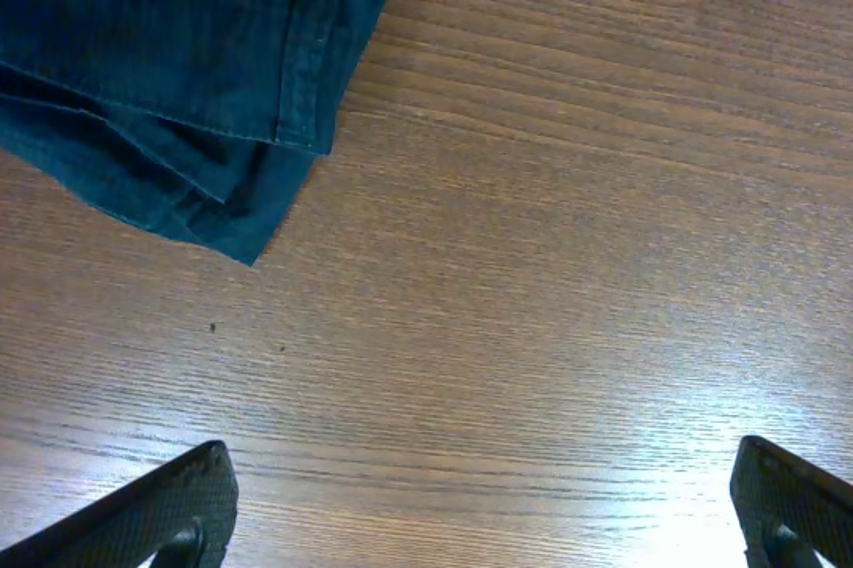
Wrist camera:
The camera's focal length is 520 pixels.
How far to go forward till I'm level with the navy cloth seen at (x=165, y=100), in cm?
9.8 cm in the pointing direction.

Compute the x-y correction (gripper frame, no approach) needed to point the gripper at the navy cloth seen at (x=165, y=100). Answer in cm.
You'd move 10.1 cm to the left and 5.4 cm up.

